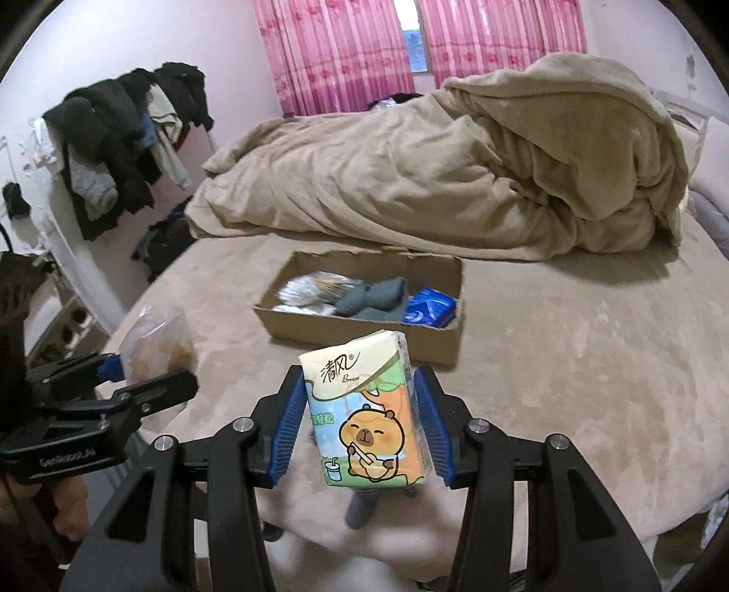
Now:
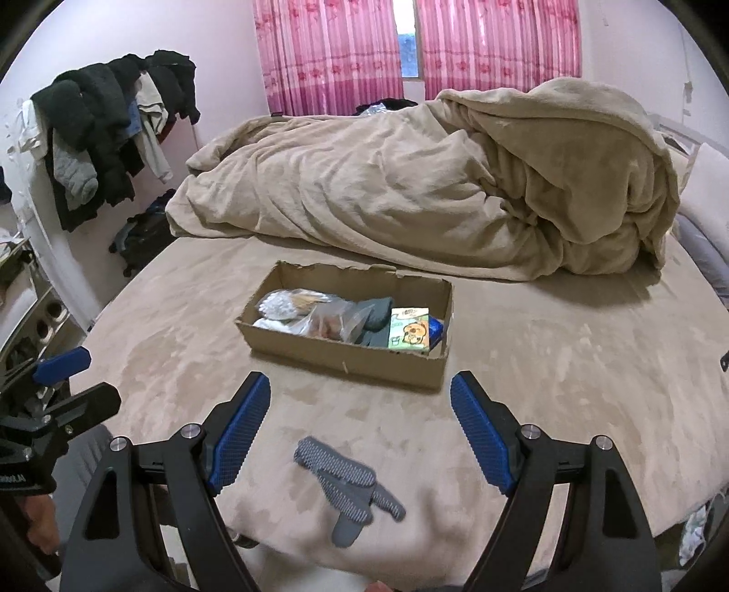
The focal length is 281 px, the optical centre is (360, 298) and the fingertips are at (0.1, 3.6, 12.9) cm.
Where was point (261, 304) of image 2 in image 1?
[281, 292]
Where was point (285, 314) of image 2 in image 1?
[302, 299]
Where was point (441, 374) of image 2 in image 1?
[457, 351]
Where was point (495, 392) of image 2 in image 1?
[510, 368]
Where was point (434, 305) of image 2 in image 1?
[446, 283]
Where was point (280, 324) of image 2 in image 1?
[298, 309]
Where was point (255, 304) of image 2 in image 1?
[274, 293]
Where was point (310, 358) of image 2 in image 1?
[327, 339]
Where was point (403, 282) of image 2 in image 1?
[414, 262]
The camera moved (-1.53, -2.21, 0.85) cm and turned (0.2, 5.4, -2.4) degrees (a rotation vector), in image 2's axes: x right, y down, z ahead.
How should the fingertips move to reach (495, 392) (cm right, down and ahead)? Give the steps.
Match in image 1: (510, 368)
Lens distortion: too large to triangulate
Depth ≈ 29.1 cm
Right of the camera ≈ 15.9 cm
Down from the camera ≈ 11.1 cm
From the fingertips = (right, down, depth) - fingertips = (15.9, 11.1, 29.1) - (0.1, 3.6, 12.9) = (15.8, 7.5, 16.2) cm
Is that point where the fingertips would close? no
